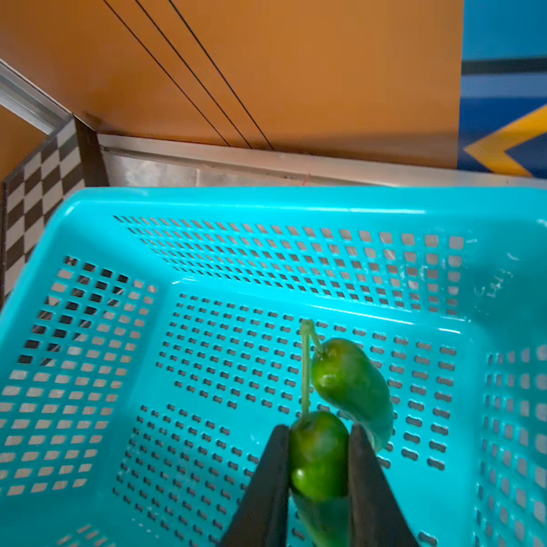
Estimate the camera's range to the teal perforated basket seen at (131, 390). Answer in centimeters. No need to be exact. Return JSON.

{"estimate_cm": 28}

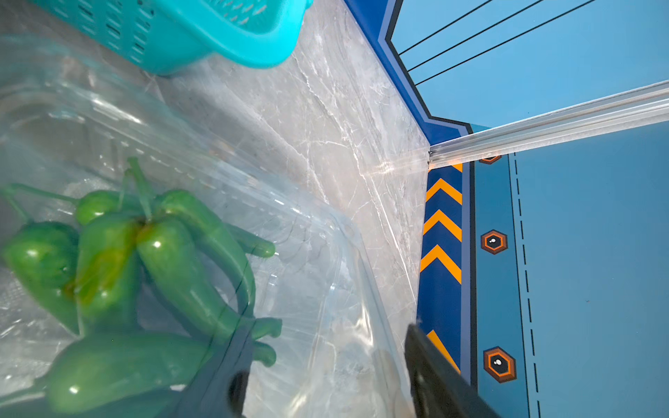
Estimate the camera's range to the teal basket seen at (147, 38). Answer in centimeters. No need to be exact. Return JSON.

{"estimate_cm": 13}

